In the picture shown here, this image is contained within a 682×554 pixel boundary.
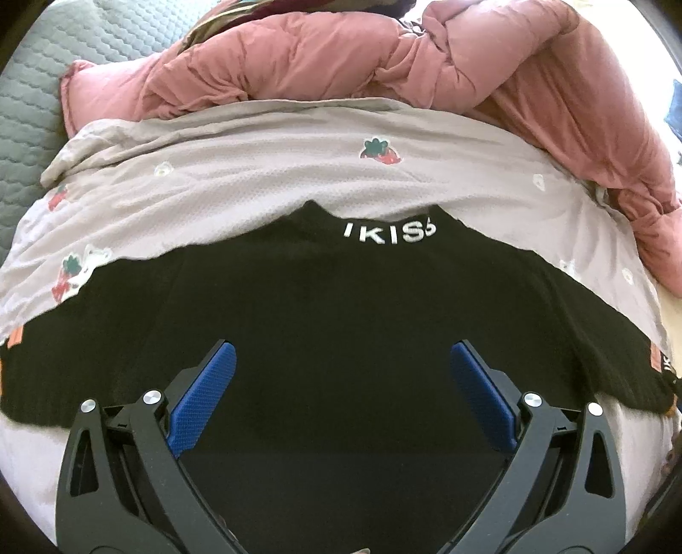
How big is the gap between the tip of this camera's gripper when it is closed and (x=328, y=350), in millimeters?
43

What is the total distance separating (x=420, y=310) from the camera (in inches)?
7.54

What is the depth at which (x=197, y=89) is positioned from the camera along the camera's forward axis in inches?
11.87

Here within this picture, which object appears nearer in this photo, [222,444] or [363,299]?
[222,444]

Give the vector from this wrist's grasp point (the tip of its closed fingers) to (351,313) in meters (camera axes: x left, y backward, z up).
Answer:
(-0.008, -0.057, 0.005)

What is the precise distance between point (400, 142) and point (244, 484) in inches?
16.31

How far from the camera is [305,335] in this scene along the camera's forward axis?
17.4cm

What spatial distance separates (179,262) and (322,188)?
16.2 cm

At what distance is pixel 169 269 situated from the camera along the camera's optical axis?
0.640 feet

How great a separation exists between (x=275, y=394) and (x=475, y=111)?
566 millimetres

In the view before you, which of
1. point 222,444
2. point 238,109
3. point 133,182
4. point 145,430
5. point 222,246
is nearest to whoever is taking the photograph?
point 145,430

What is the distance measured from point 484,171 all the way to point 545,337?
262 mm

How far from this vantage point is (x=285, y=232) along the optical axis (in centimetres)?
22.6

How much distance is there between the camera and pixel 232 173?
28.6 centimetres

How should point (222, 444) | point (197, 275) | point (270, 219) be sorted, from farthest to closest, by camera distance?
point (270, 219), point (197, 275), point (222, 444)

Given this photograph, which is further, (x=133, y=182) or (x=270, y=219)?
(x=133, y=182)

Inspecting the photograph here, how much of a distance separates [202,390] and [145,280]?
0.526ft

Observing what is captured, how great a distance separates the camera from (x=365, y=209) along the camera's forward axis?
26.0 cm

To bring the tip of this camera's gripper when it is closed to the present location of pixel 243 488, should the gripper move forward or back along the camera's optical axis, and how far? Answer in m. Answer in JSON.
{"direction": "back", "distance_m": 0.025}

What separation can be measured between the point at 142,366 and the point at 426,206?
300 mm

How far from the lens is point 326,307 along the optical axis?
0.620 feet

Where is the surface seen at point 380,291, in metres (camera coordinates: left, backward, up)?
(-0.031, -0.200, -0.015)

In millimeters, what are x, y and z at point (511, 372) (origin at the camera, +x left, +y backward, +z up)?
(-133, -162, -78)

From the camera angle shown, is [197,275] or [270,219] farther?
[270,219]

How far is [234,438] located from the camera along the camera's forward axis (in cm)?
12.6

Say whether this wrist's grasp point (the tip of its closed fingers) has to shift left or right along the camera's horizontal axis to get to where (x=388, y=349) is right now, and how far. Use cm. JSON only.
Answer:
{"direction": "right", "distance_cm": 3.3}

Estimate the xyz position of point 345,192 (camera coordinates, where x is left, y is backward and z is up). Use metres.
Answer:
(-0.005, -0.268, 0.083)
